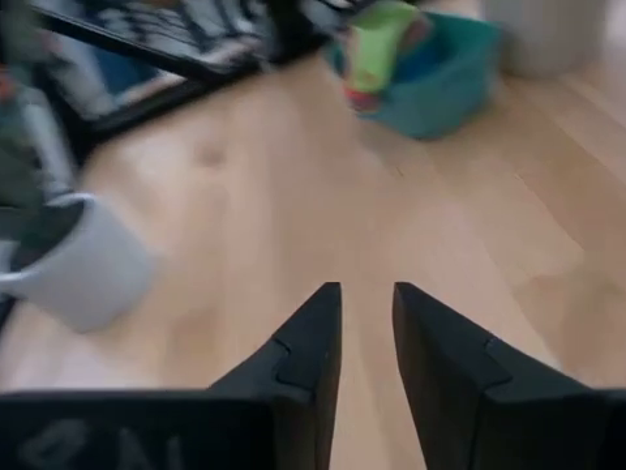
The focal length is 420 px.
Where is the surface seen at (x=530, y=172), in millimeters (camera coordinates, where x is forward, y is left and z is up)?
(291, -152, 44)

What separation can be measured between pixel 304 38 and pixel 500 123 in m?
0.362

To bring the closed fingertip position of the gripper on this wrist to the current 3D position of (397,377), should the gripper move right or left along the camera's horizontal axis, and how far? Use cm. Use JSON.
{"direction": "right", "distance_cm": 3.0}

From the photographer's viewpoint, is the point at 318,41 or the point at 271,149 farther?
the point at 318,41

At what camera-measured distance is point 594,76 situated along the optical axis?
33.6 centimetres

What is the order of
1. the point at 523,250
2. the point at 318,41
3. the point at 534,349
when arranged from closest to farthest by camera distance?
the point at 534,349, the point at 523,250, the point at 318,41

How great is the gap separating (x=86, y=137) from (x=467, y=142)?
0.575 meters

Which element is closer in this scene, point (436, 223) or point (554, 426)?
point (554, 426)

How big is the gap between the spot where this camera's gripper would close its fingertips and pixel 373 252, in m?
0.189

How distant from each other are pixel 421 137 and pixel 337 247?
0.435 feet

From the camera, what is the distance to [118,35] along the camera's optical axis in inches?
23.61

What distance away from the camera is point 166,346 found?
1.018 feet

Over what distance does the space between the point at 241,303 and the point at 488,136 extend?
23.2 cm

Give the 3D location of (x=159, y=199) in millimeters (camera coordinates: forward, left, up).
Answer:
(471, 167, 39)

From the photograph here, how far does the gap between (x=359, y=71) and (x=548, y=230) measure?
0.610 feet

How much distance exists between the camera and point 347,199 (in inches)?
13.72

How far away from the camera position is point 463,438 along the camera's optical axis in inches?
2.60

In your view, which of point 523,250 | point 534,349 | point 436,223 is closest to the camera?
point 534,349

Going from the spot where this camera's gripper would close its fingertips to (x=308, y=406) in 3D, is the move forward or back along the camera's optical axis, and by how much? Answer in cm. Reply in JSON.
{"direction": "back", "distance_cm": 5.5}

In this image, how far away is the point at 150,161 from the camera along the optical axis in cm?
55.3

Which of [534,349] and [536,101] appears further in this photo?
[536,101]

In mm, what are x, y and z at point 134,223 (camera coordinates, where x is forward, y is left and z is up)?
(453, 186, 12)

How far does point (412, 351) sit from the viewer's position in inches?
3.54

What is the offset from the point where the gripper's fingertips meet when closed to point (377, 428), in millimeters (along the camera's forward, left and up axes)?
(104, -17, -79)

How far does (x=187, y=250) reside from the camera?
0.384m

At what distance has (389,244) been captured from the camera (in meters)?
0.296

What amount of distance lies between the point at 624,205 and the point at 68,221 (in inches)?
15.72
